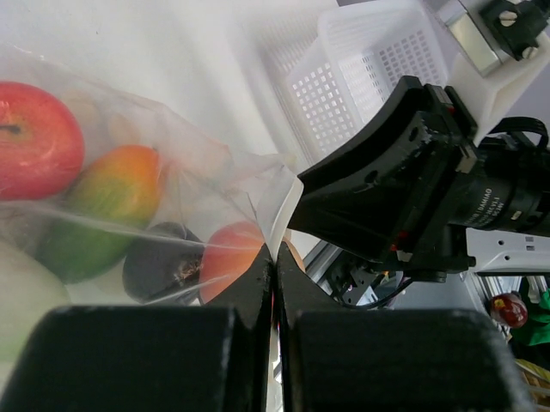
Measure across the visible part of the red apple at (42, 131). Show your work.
True size: about 8.4 cm
Edge pixels: (42, 90), (42, 197)
Size in pixels = 197 - 90 = 107 px
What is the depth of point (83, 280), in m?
0.260
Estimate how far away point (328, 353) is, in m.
0.032
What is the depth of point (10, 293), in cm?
22.7
